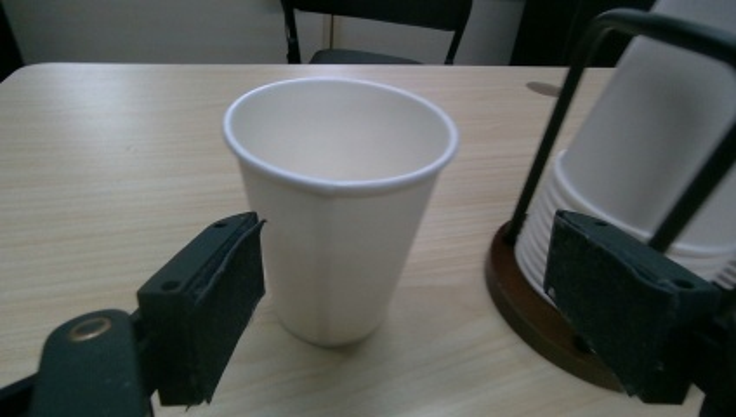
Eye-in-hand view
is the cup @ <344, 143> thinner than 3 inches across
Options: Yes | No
Yes
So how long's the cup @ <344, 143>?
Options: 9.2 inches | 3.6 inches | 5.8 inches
3.6 inches
